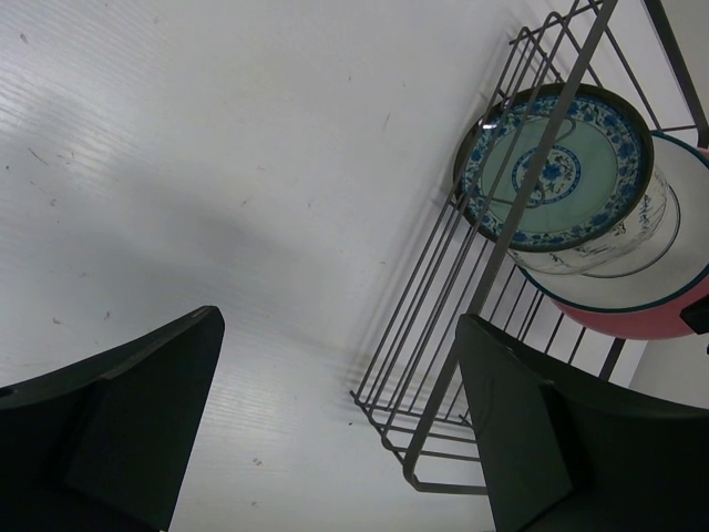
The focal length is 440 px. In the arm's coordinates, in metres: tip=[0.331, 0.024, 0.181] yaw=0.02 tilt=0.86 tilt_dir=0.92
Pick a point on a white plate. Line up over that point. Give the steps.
White plate: at (666, 277)
Where the gripper would land: (194, 242)
Error right in the picture ≈ 0.352 m
Error up in the picture ≈ -0.042 m
Picture right, in the arm's axes = (cos(yaw), sin(yaw)) = (cos(0.02), sin(0.02)) = (1.000, 0.020)
Picture up, in the arm's axes = (-sin(yaw), cos(yaw)) = (-0.020, 1.000)
Move = error right · picture right + error up · picture up = 0.352 · (1.000, 0.020) + (-0.042) · (-0.020, 1.000) = (0.353, -0.035) m
New position = tip + move = (0.331, 0.024) + (0.353, -0.035) = (0.684, -0.011) m
Length of the move = √(0.353² + (-0.035)²) = 0.355 m
Lined up already (within 0.02 m)? 0.355 ≥ 0.02, so no
